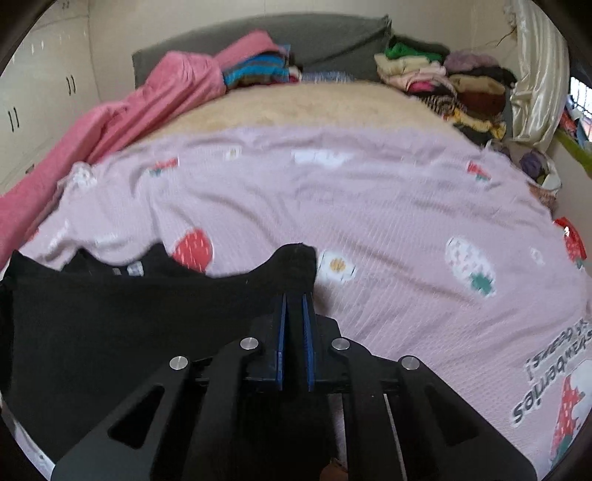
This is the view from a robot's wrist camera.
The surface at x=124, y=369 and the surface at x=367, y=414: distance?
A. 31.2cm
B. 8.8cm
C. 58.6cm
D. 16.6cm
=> D
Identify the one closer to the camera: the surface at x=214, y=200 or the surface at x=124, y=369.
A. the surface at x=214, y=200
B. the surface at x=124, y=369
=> B
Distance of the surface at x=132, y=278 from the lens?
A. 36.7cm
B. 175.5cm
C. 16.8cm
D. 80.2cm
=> C
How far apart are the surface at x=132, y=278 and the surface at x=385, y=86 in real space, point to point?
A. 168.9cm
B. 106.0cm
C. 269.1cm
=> A
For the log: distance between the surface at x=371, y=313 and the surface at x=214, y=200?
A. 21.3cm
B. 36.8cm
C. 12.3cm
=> A
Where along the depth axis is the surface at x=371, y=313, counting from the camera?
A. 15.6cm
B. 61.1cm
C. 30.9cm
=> A
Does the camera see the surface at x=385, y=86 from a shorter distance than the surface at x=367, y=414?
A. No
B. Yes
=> A
